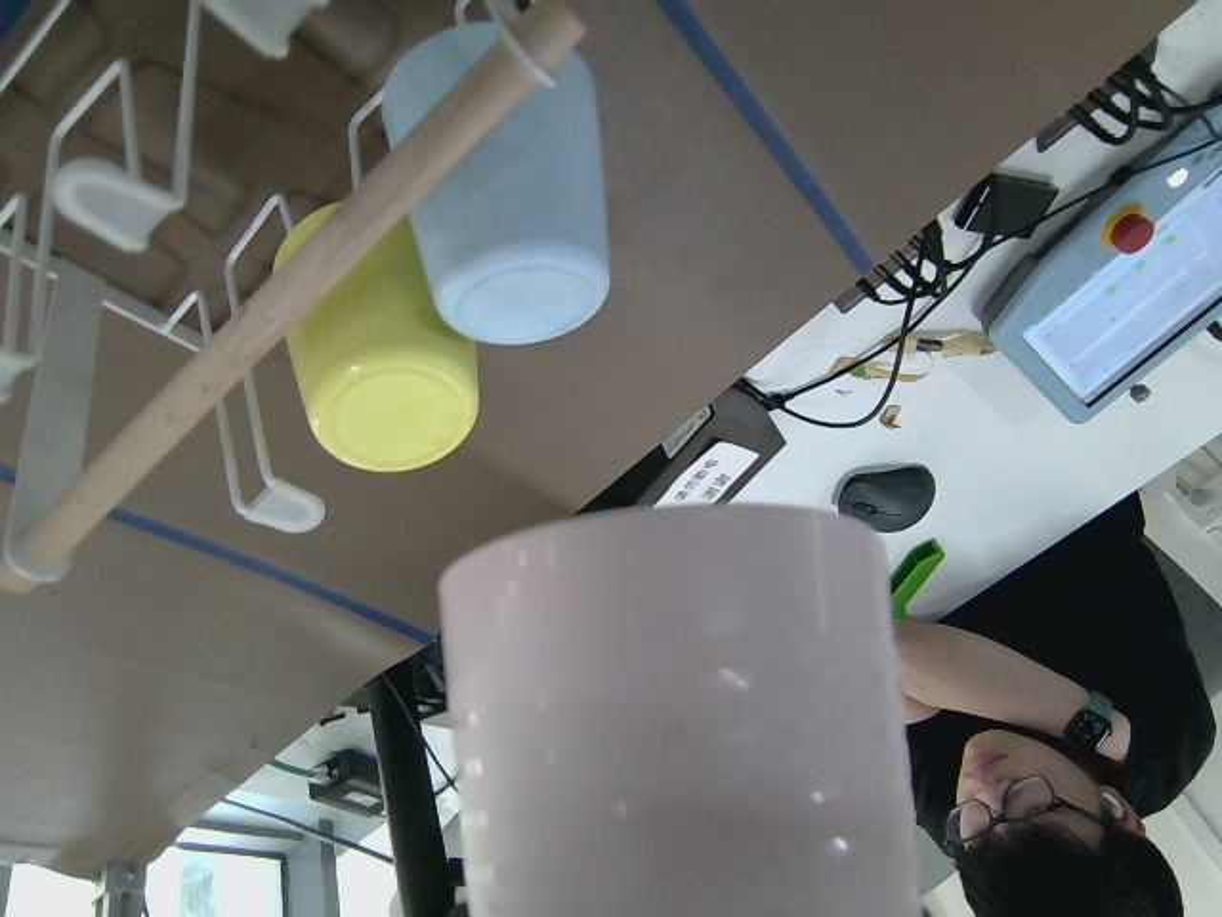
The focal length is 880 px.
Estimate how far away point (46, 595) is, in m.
0.522
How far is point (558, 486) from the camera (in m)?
0.588
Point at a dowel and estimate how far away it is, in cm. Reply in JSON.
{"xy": [548, 29], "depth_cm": 20.9}
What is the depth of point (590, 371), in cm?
52.6
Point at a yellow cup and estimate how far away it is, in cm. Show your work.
Pixel: (384, 371)
Edge pixels: (304, 404), (446, 325)
Span in the image = √((446 - 304)² + (404 - 325)²) = 162 px
Physical span ≈ 5.4 cm
Depth = focal length · physical span / span in the image = 880 · 5.4 / 162 = 29.3 cm
